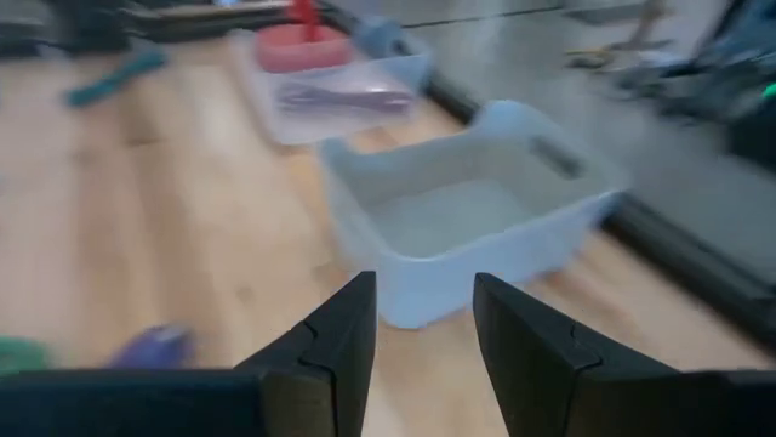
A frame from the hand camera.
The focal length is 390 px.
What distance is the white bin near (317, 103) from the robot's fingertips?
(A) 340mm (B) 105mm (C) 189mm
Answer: (A) 340mm
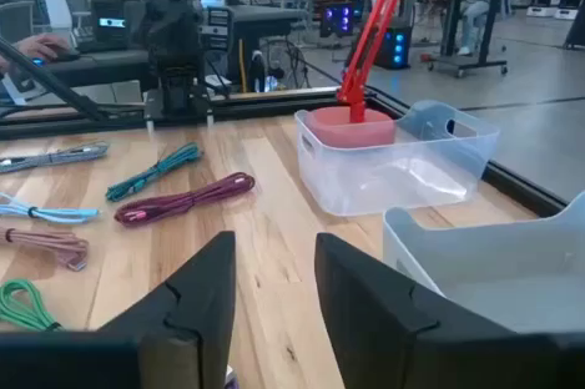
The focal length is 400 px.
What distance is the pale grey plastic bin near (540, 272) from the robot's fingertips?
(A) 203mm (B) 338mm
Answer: (B) 338mm
